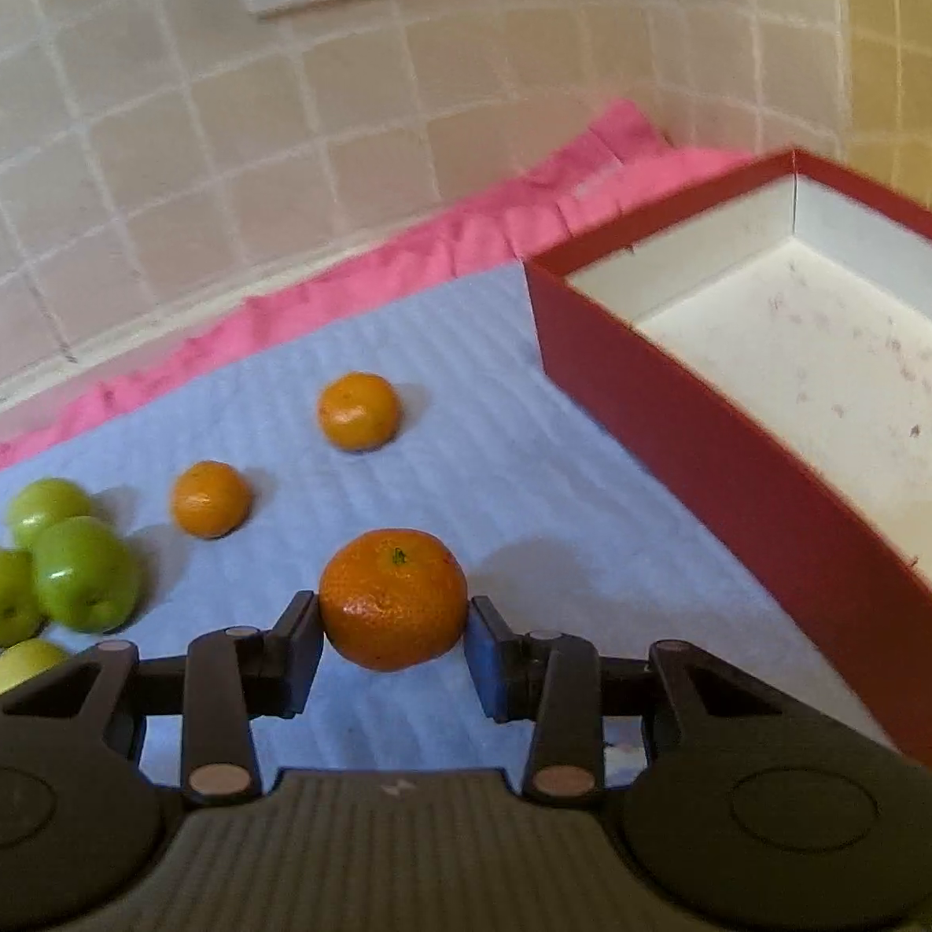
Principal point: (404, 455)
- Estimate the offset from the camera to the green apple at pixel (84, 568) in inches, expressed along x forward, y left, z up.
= (8.6, 5.1, -1.7)
